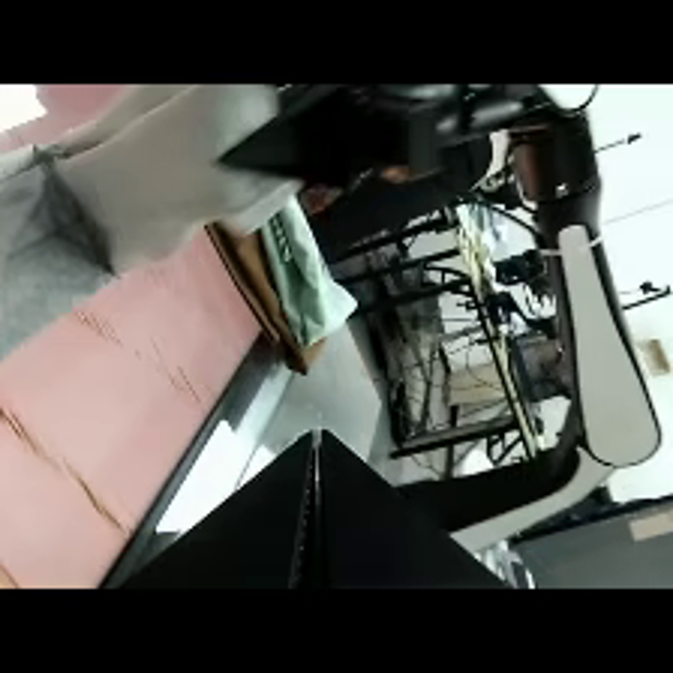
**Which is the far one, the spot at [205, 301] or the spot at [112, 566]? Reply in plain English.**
The spot at [205, 301] is further.

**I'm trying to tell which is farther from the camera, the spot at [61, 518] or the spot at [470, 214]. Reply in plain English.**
The spot at [470, 214] is more distant.

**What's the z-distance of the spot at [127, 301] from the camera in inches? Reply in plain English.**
That's 25.9 inches.

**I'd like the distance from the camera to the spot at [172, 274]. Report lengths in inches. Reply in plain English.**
I'd say 29.1 inches.

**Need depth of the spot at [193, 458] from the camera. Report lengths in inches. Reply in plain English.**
Estimated at 27.6 inches.

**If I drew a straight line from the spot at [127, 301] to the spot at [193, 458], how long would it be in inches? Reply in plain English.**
Around 6.5 inches, point to point.

